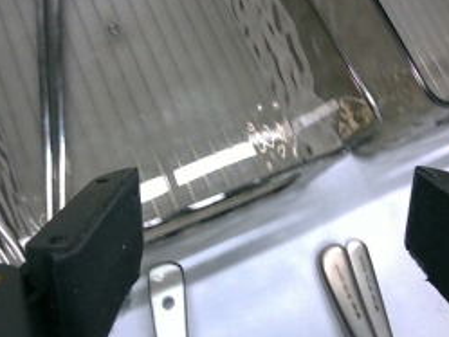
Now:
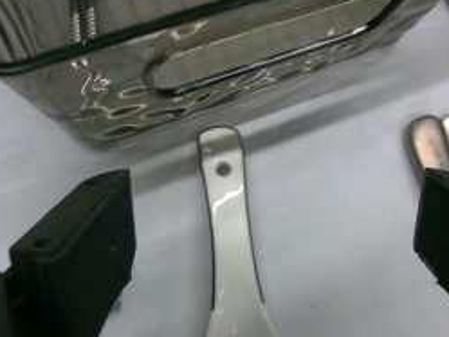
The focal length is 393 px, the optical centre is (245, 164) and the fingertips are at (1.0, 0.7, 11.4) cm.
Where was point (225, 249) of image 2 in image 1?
out of view
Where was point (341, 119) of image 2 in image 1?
[266, 250]
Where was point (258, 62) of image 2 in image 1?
[198, 204]
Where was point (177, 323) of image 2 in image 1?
out of view
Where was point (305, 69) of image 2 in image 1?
[236, 207]
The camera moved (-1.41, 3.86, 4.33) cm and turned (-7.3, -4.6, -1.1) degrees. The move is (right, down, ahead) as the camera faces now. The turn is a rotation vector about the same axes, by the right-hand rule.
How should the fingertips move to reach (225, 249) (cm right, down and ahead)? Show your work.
Same point in image 1: out of view, so can't triangulate
Estimated depth ≈ 15.0 cm
Right of the camera = (x - centre x) * depth / focal length = (225 - 245) * 15.0 / 393 = -0.8 cm
Down from the camera = (y - centre y) * depth / focal length = (249 - 164) * 15.0 / 393 = 3.2 cm
From the fingertips = (right, down, depth) - fingertips = (-0.8, 3.2, 15.0) - (1.0, 0.7, 11.4) = (-1.8, 2.5, 3.6) cm
Between the fingers? no
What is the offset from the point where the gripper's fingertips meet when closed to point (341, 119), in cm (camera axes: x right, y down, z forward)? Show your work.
Same point in image 1: (266, 250)
Lens distortion: small
With the camera's turn undone = (266, 250) rotated by (7.3, 4.6, 1.1) degrees = (296, 200)
Shift in y = 200 - 119 = 81 px
Pixels from centre = 200 - 164 = 36 px
Depth = (focal length * move down - pixels from centre * move ahead) / shift = (393 * 3.86 - 36 * 4.33) / 81 = (1516.98 - 155.88) / 81 = 1361.1 / 81 = 16.8 cm
Right of the camera = (x - centre x) * depth / focal length = (341 - 245) * 16.8 / 393 = 4.1 cm
Down from the camera = (y - centre y) * depth / focal length = (119 - 164) * 16.8 / 393 = -1.9 cm
From the fingertips = (right, down, depth) - fingertips = (4.1, -1.9, 16.8) - (1.0, 0.7, 11.4) = (3.1, -2.6, 5.4) cm
Between the fingers? no
